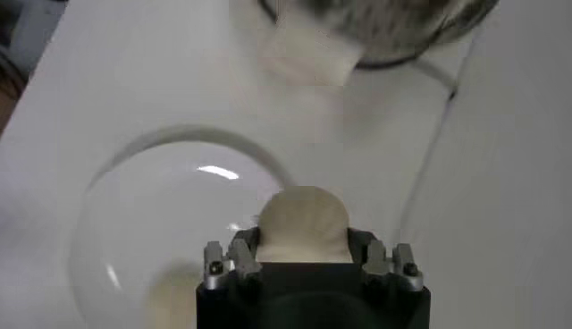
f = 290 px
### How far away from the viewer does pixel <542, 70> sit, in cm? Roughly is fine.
45 cm

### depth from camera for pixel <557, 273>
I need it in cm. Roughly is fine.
34 cm

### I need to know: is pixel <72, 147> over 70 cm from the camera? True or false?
false

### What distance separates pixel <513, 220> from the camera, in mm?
380 mm

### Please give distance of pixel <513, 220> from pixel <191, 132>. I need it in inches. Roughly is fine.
19 in

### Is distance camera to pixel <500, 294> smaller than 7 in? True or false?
false

